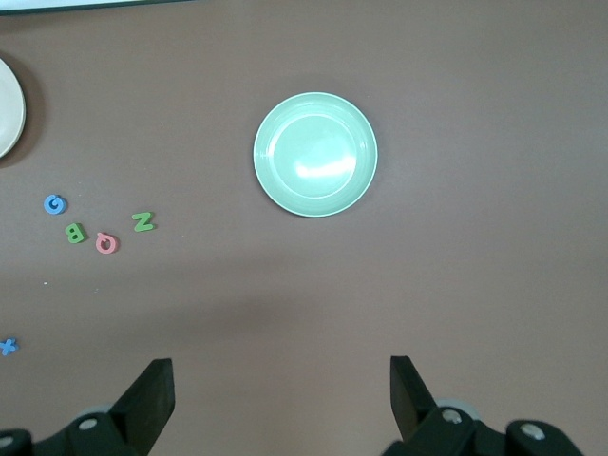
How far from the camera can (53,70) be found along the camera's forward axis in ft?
1.984

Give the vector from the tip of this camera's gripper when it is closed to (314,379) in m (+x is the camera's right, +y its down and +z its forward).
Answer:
(0.026, 0.197, 0.464)

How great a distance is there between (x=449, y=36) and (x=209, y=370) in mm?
692

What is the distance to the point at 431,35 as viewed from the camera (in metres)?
0.602

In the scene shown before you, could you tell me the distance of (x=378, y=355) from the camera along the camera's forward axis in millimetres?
626

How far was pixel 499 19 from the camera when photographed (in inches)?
23.63

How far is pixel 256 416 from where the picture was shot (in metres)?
0.631

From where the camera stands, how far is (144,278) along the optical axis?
622mm

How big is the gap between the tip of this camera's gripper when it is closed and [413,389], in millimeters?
64

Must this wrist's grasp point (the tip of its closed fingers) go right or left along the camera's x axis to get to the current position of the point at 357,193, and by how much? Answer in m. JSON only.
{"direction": "right", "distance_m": 0.094}

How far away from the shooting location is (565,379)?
0.628m

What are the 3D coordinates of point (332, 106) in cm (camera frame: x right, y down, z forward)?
(4.3, -19.8, 59.4)

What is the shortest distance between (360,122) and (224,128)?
224mm

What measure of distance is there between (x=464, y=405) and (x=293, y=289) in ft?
1.166

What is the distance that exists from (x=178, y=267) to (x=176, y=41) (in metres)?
0.375

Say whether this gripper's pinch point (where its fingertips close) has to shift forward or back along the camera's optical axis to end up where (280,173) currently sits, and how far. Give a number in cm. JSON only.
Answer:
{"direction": "forward", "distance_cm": 44.1}

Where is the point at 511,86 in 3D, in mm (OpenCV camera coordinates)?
(341, -237, 605)

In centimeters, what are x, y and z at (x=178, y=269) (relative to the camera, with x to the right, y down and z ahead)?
(-21.7, 6.7, 62.1)

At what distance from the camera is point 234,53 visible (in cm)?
60.3

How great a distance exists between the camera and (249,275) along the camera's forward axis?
0.621m

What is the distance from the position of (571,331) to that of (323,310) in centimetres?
42.7

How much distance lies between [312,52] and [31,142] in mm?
491
